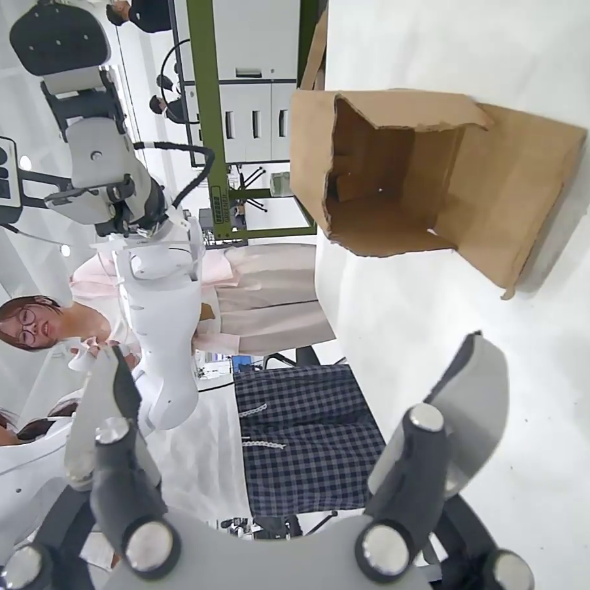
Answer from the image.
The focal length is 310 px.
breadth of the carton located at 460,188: 9.0 cm
